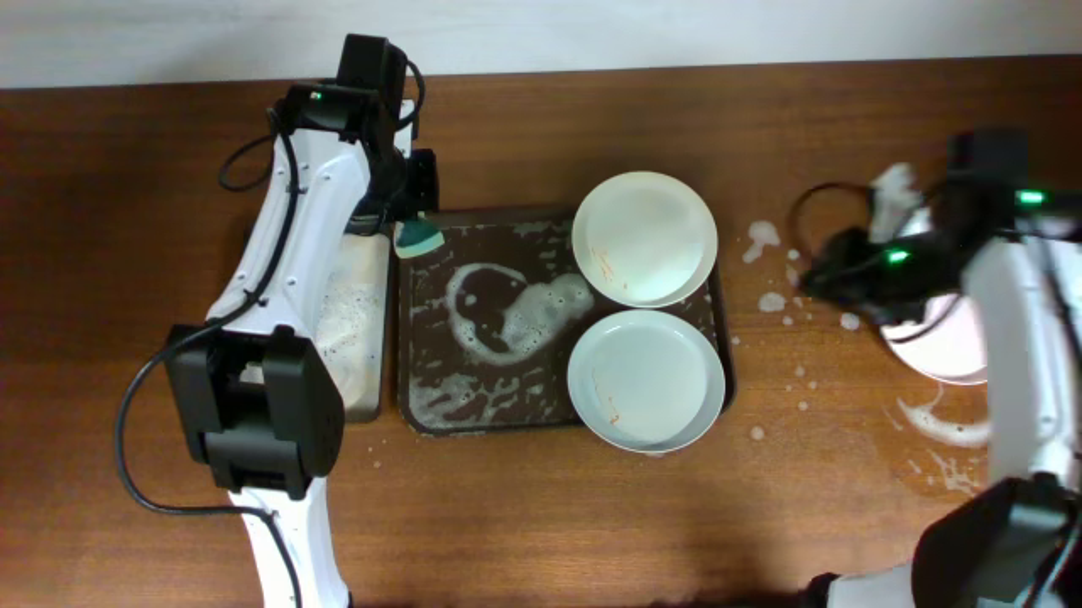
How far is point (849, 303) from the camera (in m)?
0.700
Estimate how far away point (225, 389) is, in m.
0.546
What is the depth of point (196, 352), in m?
0.490
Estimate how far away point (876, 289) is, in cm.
68.2
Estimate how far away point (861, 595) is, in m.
0.635
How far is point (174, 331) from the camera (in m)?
0.497
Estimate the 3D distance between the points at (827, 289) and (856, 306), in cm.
2.9
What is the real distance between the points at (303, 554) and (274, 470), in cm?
9.8
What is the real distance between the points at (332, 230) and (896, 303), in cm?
48.5
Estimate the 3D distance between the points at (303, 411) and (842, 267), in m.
0.470
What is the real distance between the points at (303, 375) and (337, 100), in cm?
23.7
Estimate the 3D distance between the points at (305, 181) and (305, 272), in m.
0.077
